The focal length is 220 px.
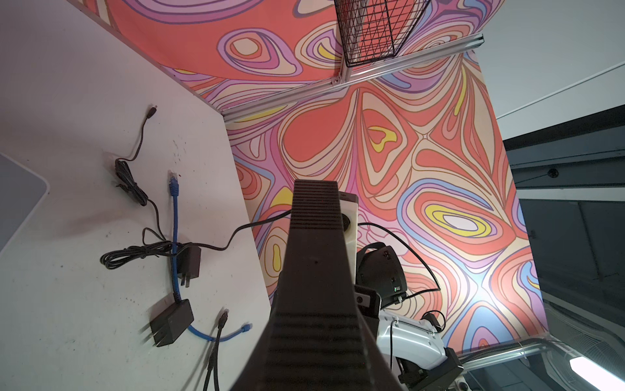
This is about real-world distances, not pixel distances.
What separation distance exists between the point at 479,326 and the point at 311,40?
3.403 ft

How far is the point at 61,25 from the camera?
0.28 m

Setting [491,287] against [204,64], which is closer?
[204,64]

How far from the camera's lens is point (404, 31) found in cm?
65.0

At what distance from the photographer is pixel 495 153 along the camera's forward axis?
2.534 feet

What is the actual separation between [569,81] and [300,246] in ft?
7.36

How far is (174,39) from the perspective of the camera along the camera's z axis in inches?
17.83

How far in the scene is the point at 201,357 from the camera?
37.4cm

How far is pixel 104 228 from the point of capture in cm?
26.5

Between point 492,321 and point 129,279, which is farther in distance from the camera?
point 492,321

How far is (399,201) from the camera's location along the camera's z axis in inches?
31.06

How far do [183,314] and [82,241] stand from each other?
0.16m

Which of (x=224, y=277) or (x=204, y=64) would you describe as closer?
(x=224, y=277)

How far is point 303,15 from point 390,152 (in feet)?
1.59

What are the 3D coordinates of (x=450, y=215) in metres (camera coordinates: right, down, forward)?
(0.484, 0.078, 0.780)

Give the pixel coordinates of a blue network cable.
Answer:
[175,217]

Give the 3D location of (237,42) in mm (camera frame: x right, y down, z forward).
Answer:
(-183, -330, 517)

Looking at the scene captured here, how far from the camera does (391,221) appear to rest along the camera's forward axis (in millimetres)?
790
